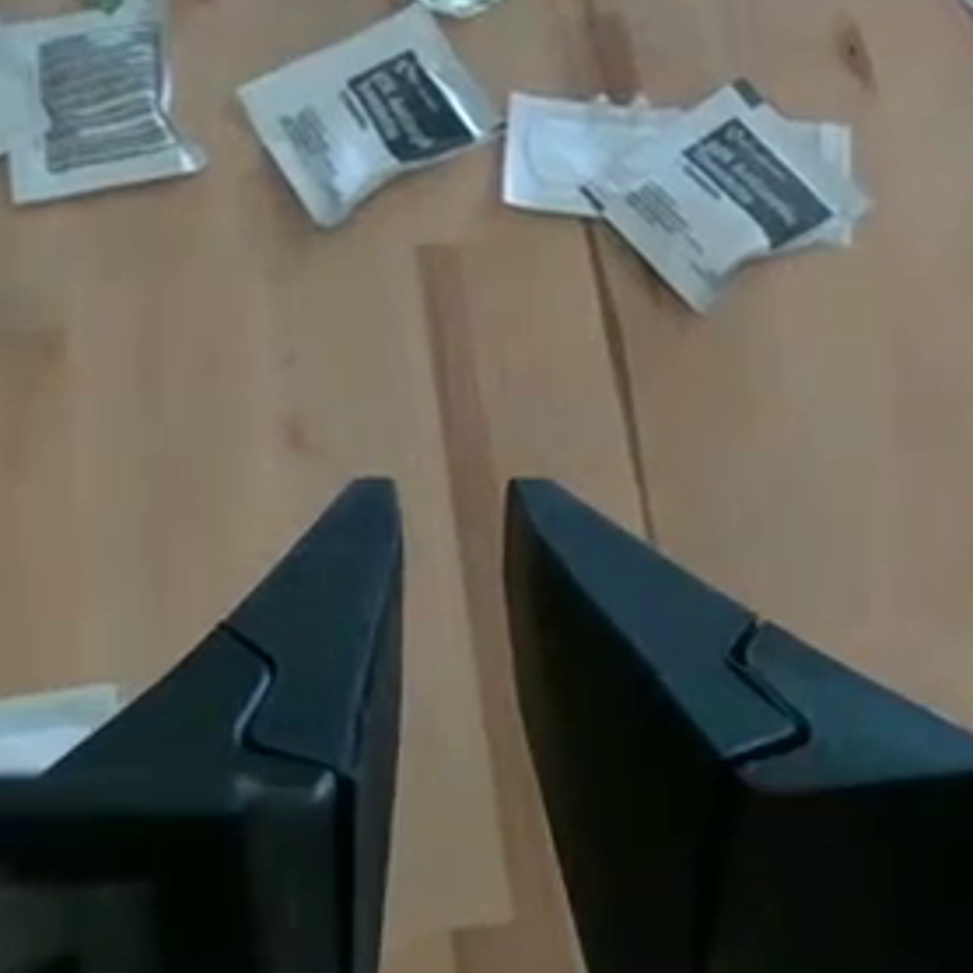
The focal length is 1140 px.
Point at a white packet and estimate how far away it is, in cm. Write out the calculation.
Position in the image: (369, 110)
Endpoints: (278, 163), (456, 59)
Size in the image = √((456 - 278)² + (163 - 59)²) = 206 px
Real size ≈ 5.6 cm
Depth = focal length × real size / size in the image = 1140 × 5.6 / 206 = 31.0 cm
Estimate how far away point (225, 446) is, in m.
0.27
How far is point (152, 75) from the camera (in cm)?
30.5
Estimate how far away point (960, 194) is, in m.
0.30
